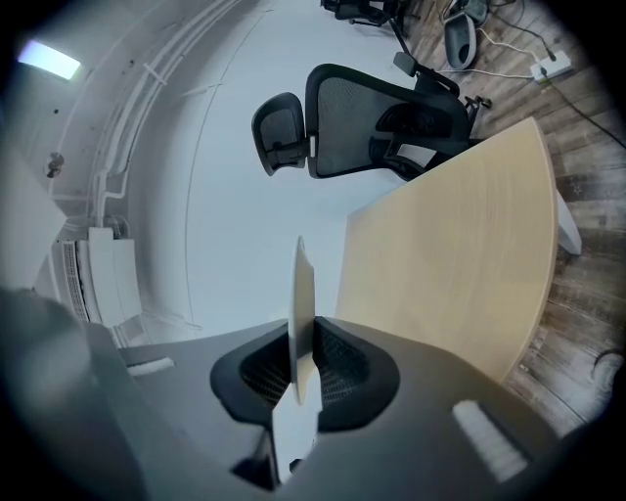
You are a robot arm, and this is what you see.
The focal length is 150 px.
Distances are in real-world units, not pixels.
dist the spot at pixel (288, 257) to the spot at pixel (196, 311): 1198 mm.
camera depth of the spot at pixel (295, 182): 1013 mm.
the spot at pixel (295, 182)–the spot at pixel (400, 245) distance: 903 mm.
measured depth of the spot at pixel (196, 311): 1237 mm.
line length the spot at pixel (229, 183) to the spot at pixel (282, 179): 454 mm.
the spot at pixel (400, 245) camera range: 312 mm.
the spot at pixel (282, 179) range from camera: 1017 mm.
